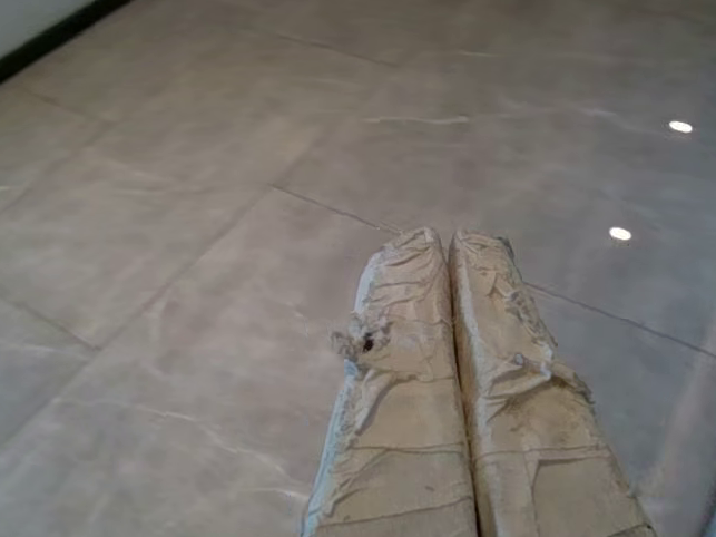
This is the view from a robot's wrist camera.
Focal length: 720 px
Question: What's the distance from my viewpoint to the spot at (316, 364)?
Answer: ~39.0 in

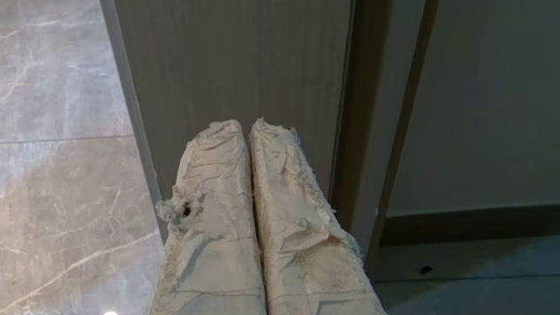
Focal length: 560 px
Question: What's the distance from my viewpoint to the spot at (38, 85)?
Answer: ~48.1 in

